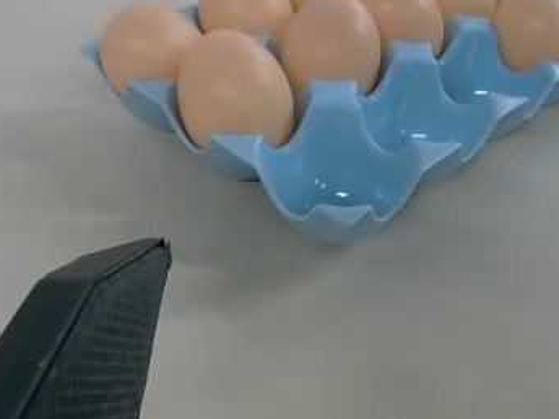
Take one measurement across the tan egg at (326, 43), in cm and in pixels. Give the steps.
True size: about 3.4 cm
Opposite edges: (283, 44), (379, 42)
Size in the image = sqrt((379 - 283)^2 + (44 - 42)^2) = 96 px
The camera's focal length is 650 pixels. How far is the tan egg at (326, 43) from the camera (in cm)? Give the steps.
Distance = focal length * true size / size in the image = 650 * 3.4 / 96 = 23.0 cm
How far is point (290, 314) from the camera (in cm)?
18.3
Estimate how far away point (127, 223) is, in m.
0.213
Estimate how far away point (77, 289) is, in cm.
7.3
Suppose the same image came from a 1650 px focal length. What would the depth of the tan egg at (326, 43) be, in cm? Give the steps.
Distance = focal length * true size / size in the image = 1650 * 3.4 / 96 = 58.4 cm
